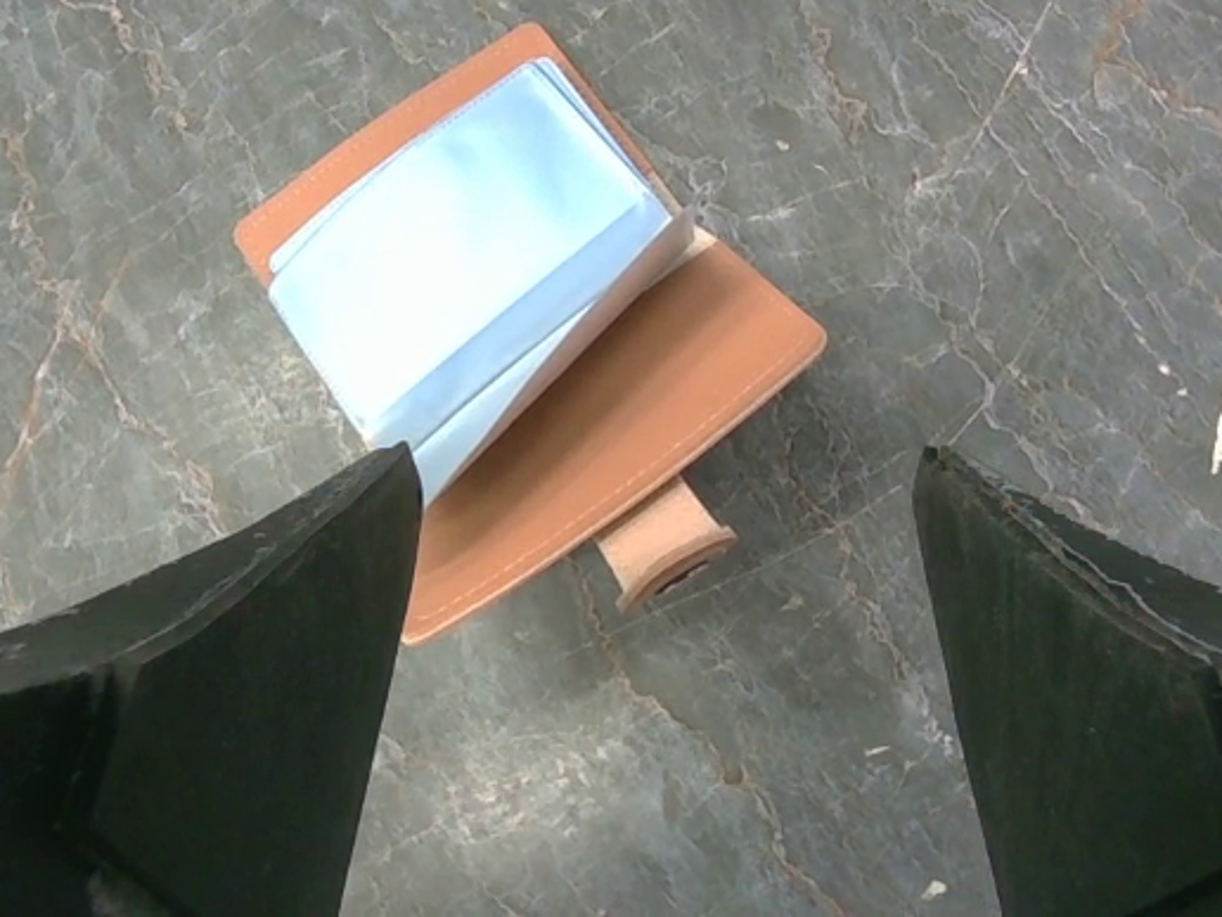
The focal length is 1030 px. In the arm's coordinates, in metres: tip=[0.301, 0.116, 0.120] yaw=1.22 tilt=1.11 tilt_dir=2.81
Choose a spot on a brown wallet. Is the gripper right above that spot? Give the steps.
Brown wallet: pixel (711, 342)
Going straight down, the gripper lands at: (677, 498)
Error right in the image ≈ 0.007 m
Error up in the image ≈ 0.033 m
Image right, in the arm's axes = (cos(yaw), sin(yaw)) = (cos(1.22), sin(1.22)) = (0.344, 0.939)
Image up, in the arm's axes = (-sin(yaw), cos(yaw)) = (-0.939, 0.344)
Move = error right × image right + error up × image up = 0.007 × (0.344, 0.939) + 0.033 × (-0.939, 0.344) = (-0.029, 0.018) m
Goal = tip + move = (0.301, 0.116) + (-0.029, 0.018) = (0.272, 0.134) m
Distance to move = √((-0.029)² + 0.018²) = 0.034 m
Lined up (within 0.02 m)? 0.034 ≥ 0.02, so no
